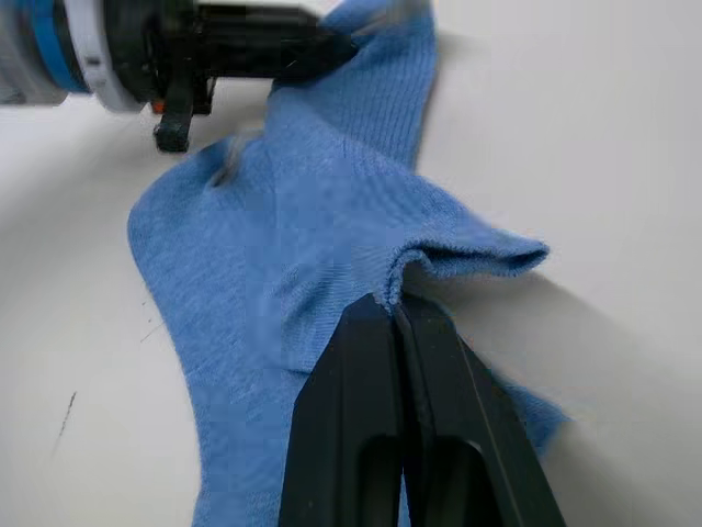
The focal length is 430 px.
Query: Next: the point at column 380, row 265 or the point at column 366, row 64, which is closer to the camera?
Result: point at column 380, row 265
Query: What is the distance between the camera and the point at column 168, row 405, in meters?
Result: 0.153
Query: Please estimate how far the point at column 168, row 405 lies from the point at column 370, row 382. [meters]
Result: 0.116
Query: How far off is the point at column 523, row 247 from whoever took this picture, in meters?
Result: 0.114
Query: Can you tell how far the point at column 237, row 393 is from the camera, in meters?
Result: 0.137
